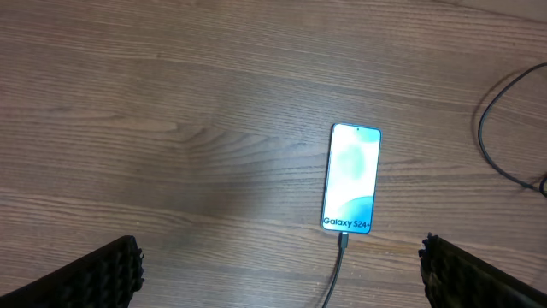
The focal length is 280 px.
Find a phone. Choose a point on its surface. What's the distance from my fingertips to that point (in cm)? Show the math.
Where the fingertips would meet: pixel (271, 253), depth: about 9.5 cm
Phone: pixel (350, 178), depth: about 41.1 cm
Forward = object depth - fingertip depth = 41.1 - 9.5 = 31.6 cm
Right of the fingertips: about 11.4 cm
Down from the fingertips: about 0.1 cm
Straight-line distance = sqrt(forward^2 + right^2 + down^2) = sqrt(31.6^2 + 11.4^2 + 0.1^2) = 33.6 cm
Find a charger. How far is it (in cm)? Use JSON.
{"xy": [343, 244], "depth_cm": 41.0}
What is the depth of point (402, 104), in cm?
43.0
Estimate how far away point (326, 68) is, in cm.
41.9
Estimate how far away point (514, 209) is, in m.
0.446
